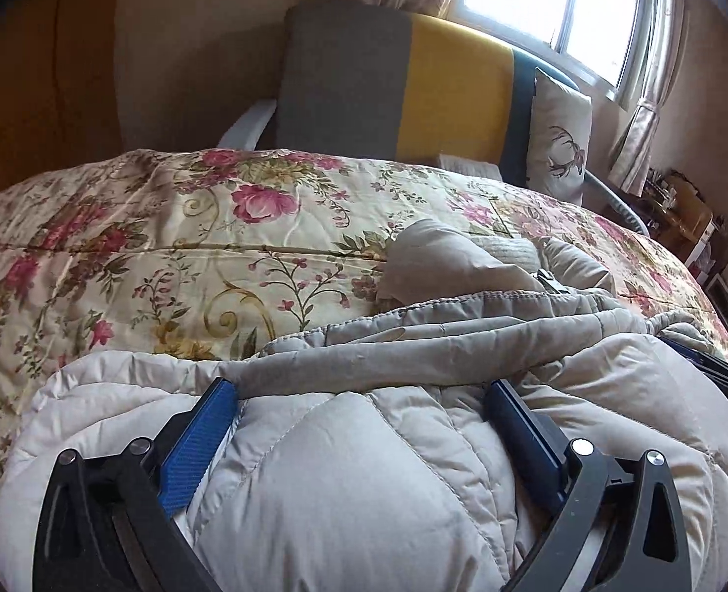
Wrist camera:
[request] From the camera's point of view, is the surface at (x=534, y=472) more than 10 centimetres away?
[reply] no
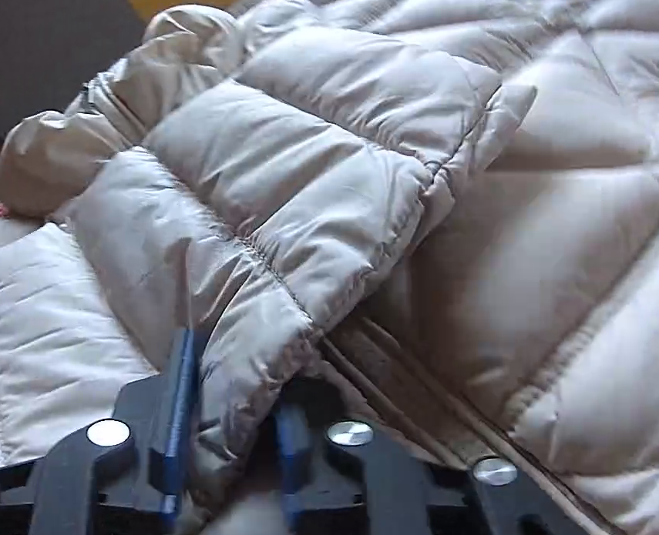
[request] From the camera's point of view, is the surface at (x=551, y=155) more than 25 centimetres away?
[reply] no
